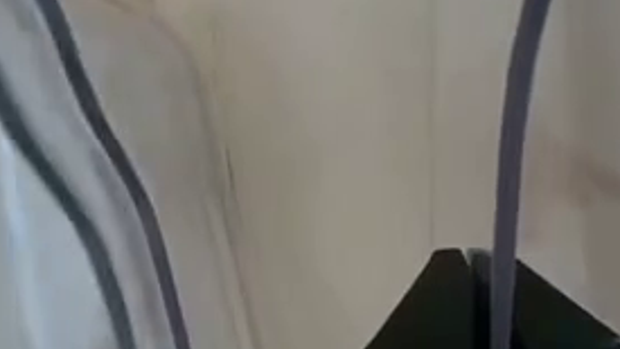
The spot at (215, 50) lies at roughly 0.208 m from the camera.
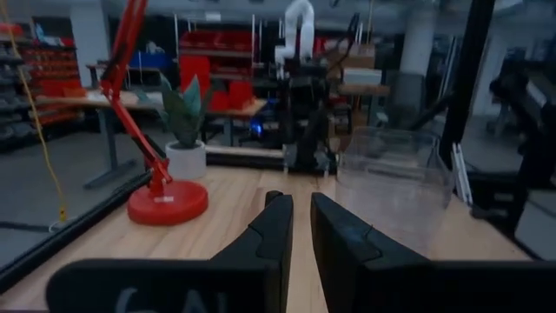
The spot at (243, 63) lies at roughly 3.674 m from the camera.
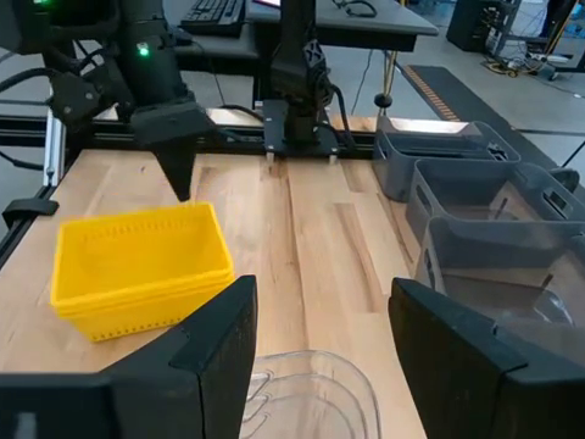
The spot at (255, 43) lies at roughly 0.960 m from the camera.
